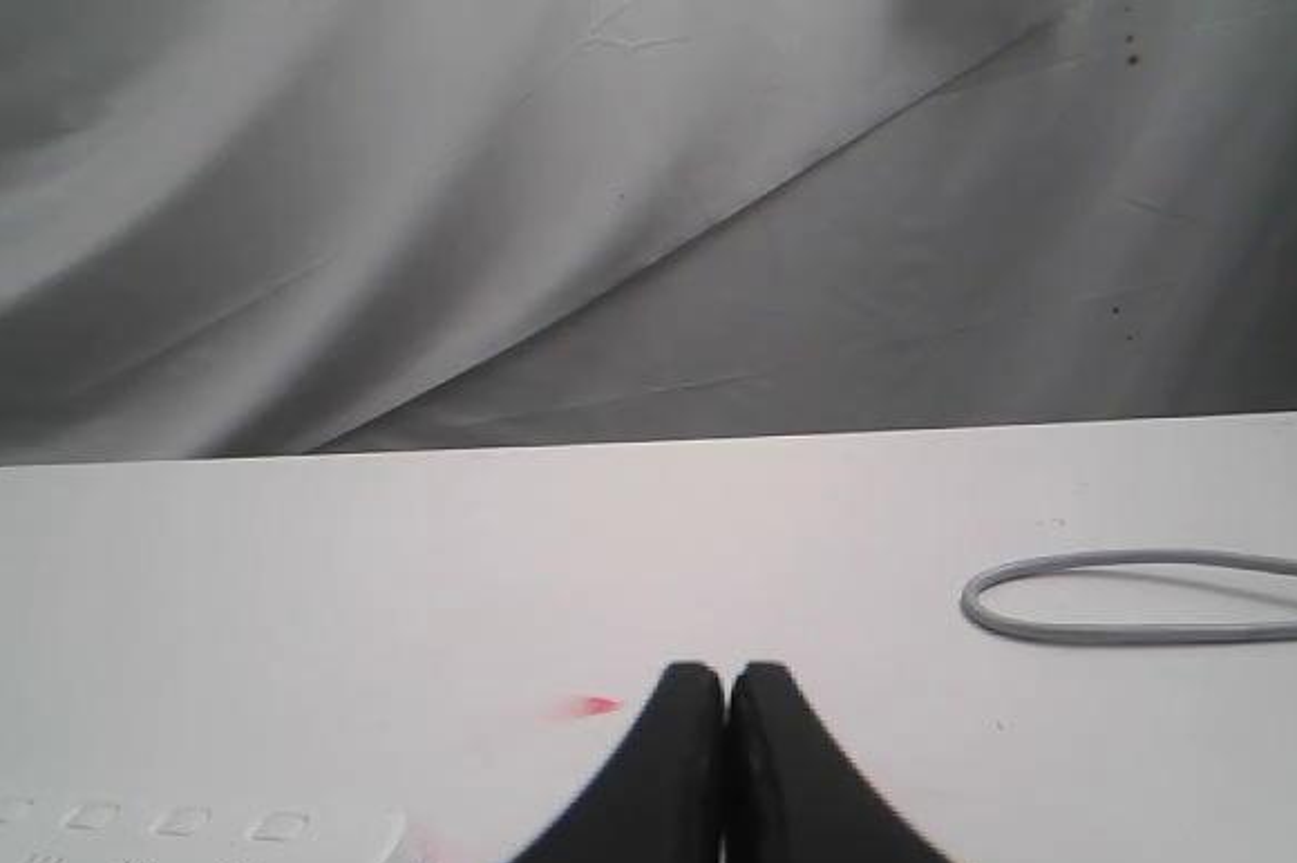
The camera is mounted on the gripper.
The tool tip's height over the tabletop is 0.196 m.
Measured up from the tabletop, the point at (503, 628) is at 0.000 m.
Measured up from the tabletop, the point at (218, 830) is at 0.026 m.
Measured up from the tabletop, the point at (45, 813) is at 0.027 m.
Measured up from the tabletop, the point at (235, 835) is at 0.026 m.
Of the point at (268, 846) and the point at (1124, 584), the point at (1124, 584) is lower.
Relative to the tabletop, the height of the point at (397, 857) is 0.016 m.
